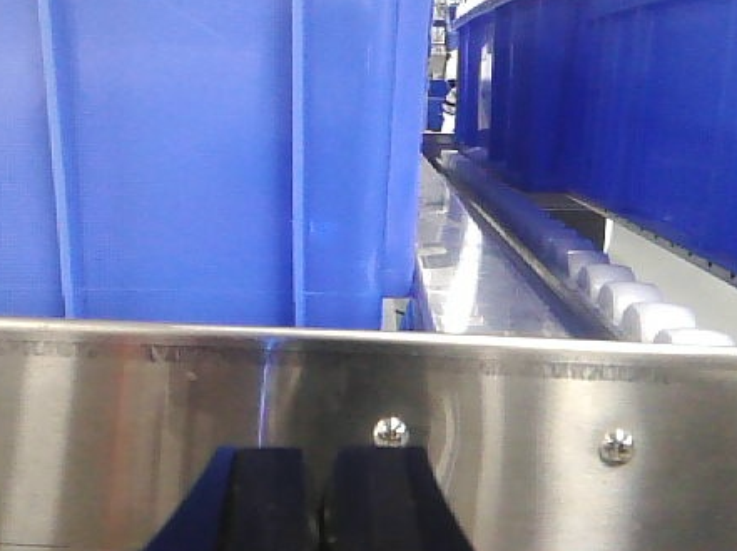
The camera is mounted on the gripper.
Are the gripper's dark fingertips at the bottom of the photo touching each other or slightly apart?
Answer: They are slightly apart, with a narrow gap between them.
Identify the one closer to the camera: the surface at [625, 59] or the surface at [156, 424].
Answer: the surface at [156, 424]
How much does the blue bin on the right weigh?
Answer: The photo can't tell you how much that bin weighs.
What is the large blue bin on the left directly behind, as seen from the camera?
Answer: a shiny metal panel
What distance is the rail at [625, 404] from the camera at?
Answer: about 21.9 centimeters
